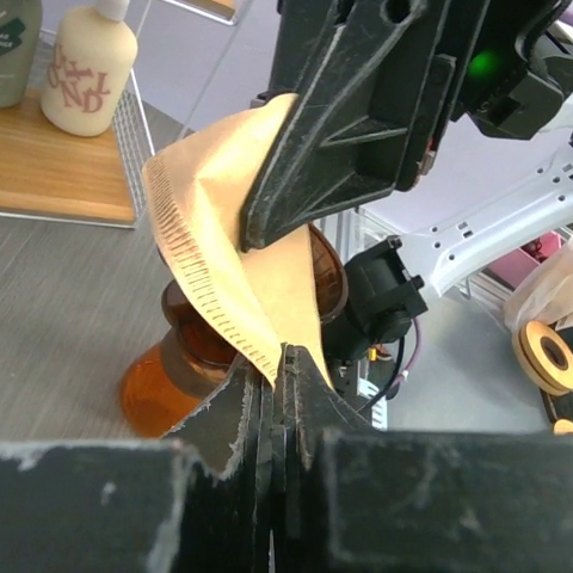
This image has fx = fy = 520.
The orange jar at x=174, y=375 is fixed. To meet it, should the brown paper coffee filter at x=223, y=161 go farther from the camera or closer to the camera? Reply with one of those two words. farther
Horizontally in the frame, is the brown paper coffee filter to the right or left of the hand? left
The gripper should back off from the orange jar; which way should it move sideways? right
In the image, is the orange jar up or down from the brown paper coffee filter? down
